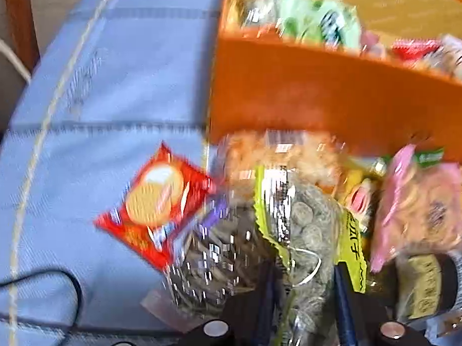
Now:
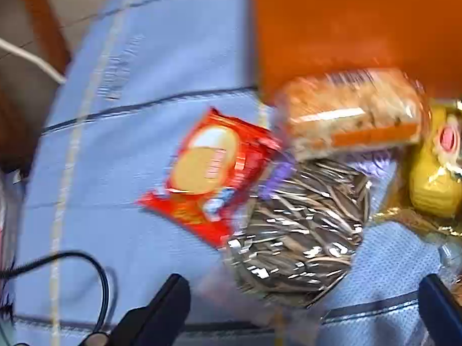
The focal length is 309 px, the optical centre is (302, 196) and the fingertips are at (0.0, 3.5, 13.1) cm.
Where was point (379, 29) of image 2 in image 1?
[318, 99]
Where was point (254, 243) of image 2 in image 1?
[189, 271]
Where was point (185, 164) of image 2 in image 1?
[138, 196]
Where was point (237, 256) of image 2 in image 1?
[175, 280]
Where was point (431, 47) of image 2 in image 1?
[361, 117]
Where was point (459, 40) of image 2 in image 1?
[388, 113]
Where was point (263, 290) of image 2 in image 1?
[193, 308]
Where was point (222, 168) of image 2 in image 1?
[167, 203]
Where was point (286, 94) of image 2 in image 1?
[227, 144]
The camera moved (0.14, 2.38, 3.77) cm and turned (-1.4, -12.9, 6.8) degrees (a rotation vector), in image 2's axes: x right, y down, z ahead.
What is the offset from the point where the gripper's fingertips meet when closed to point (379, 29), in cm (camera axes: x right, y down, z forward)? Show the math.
Match in image 1: (318, 99)
Lens distortion: too large to triangulate
Depth: about 15.3 cm
Right of the camera: about 4.3 cm
Down from the camera: about -9.5 cm
From the fingertips = (right, down, depth) - fingertips = (4.3, -9.5, 15.3) - (0.0, 3.5, 13.1) = (4.3, -13.0, 2.2) cm
Would the fingertips close on that exact spot? no
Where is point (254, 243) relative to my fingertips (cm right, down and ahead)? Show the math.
Match in image 1: (189, 271)
Lens distortion: too large to triangulate
Depth: about 15.0 cm
Right of the camera = (x - centre x) * depth / focal length = (254 - 302) * 15.0 / 309 = -2.3 cm
Down from the camera = (y - centre y) * depth / focal length = (243 - 196) * 15.0 / 309 = 2.3 cm
From the fingertips = (right, down, depth) - fingertips = (-2.3, 2.3, 15.0) - (0.0, 3.5, 13.1) = (-2.3, -1.2, 1.9) cm
Would the fingertips close on that exact spot? no
